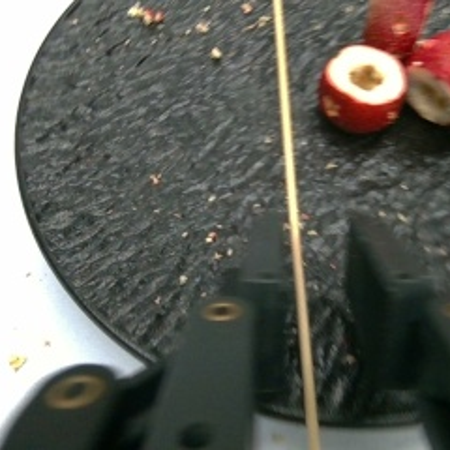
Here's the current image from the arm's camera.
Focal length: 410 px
How much jaw opening does the red cored fruit located at column 362, row 79 require in metres? 0.028
Report the point-to-point distance between the thin wooden skewer located at column 302, row 314 and the red cored fruit located at column 362, row 79. Answer in metres. 0.082
Which of the red cored fruit located at column 362, row 79 and the thin wooden skewer is at the greater distance from the camera? red cored fruit
